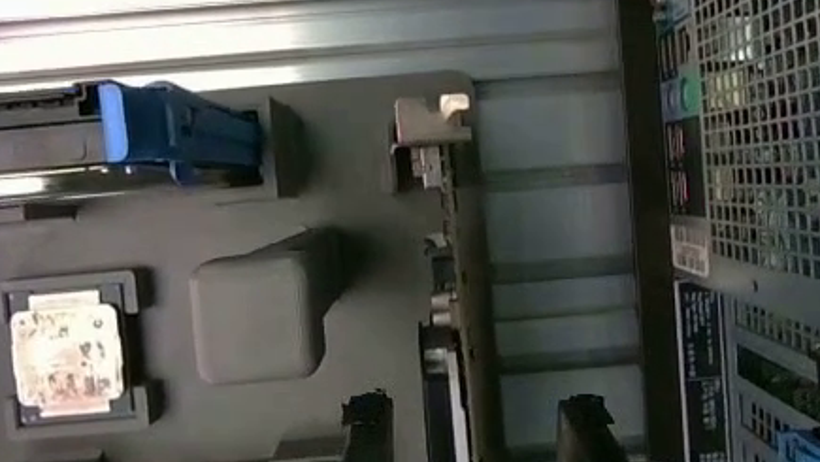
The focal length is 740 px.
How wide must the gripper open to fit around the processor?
about 43mm
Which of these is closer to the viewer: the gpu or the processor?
the gpu
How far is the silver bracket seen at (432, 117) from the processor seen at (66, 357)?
about 198mm
